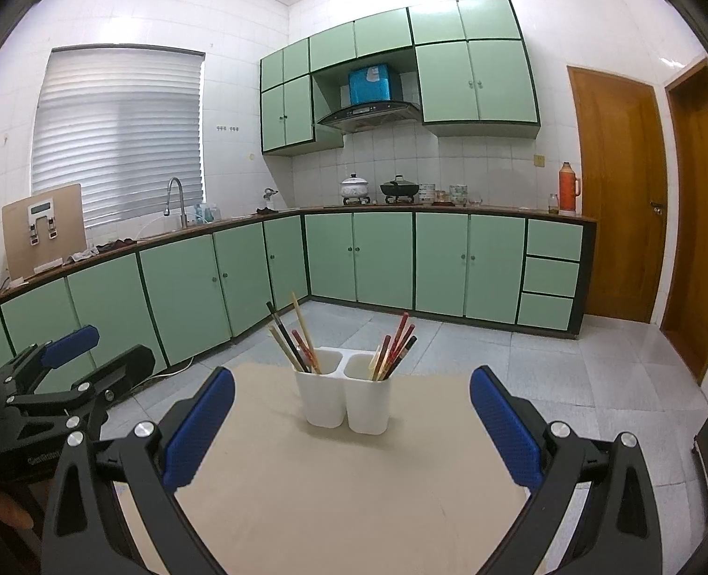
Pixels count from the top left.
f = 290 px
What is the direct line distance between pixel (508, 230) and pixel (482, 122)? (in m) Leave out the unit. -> 0.716
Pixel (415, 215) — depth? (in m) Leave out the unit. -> 1.798
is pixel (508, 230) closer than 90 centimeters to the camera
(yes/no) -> No
